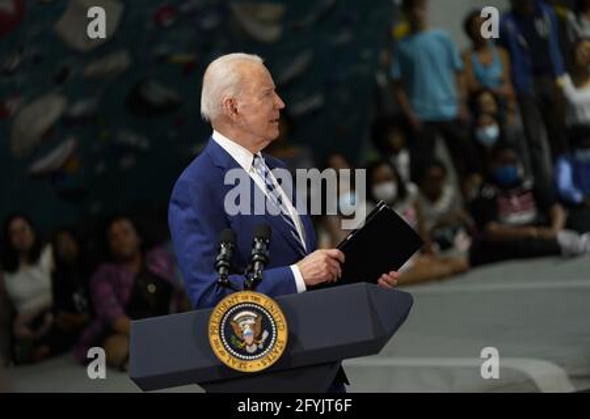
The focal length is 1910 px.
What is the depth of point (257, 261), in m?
3.799
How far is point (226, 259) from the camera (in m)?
3.782
